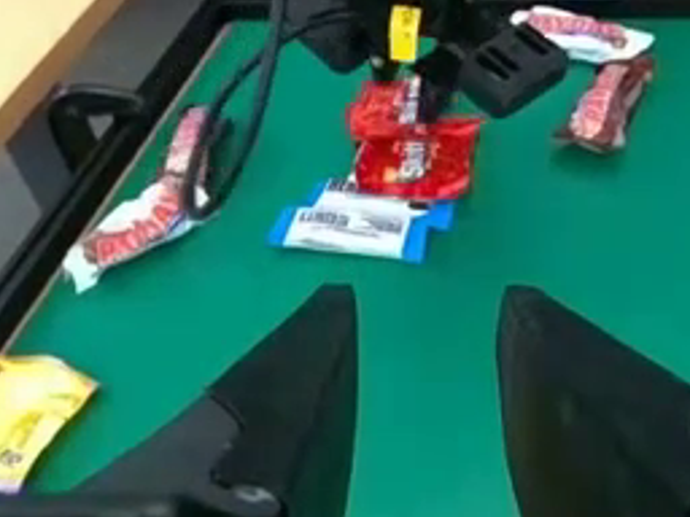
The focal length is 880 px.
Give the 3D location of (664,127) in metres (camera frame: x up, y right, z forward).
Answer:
(0.082, 0.198, 0.537)

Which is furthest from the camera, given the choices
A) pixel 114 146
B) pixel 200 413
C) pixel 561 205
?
pixel 114 146

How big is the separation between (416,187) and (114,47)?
0.399 meters

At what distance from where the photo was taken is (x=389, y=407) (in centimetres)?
43.2

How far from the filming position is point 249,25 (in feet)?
2.388

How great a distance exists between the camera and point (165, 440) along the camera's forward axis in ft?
0.227

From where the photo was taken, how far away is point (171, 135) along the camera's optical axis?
0.626 m

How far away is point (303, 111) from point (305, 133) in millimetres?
27

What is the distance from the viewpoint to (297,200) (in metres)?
0.553

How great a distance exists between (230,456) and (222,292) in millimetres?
446

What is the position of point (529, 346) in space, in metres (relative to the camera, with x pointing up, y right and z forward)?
(-0.009, 0.020, 0.095)

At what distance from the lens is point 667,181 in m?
0.505

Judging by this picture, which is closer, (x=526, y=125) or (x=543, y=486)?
(x=543, y=486)

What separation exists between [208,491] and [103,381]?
43.5 centimetres

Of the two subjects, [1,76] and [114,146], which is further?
[1,76]

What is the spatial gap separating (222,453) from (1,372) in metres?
0.452

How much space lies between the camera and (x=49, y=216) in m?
0.563

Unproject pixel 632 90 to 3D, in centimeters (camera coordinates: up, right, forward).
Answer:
(10.8, 18.2, 54.9)

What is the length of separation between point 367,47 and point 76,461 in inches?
9.91

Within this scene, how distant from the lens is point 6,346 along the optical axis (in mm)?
509

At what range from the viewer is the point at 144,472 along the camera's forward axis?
0.065m

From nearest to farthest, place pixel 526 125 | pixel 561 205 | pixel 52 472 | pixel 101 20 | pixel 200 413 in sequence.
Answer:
pixel 200 413 → pixel 52 472 → pixel 561 205 → pixel 526 125 → pixel 101 20

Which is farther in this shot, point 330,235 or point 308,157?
point 308,157
